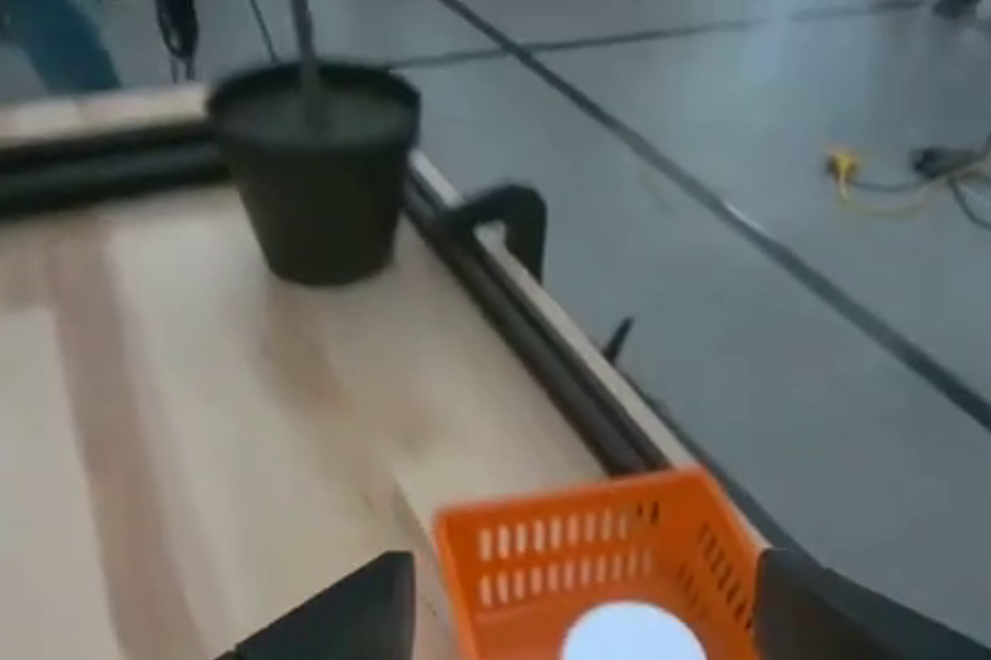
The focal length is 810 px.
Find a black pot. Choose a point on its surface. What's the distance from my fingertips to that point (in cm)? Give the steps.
Where the fingertips would meet: pixel (589, 582), depth: about 10.9 cm
Black pot: pixel (317, 163), depth: about 41.6 cm
Forward = object depth - fingertip depth = 41.6 - 10.9 = 30.7 cm
Right of the fingertips: about -11.0 cm
Down from the fingertips: about -16.3 cm
Straight-line distance = sqrt(forward^2 + right^2 + down^2) = sqrt(30.7^2 + (-11.0)^2 + (-16.3)^2) = 36.5 cm
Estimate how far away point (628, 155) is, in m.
2.50
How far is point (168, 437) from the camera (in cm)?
39.3
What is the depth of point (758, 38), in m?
3.35
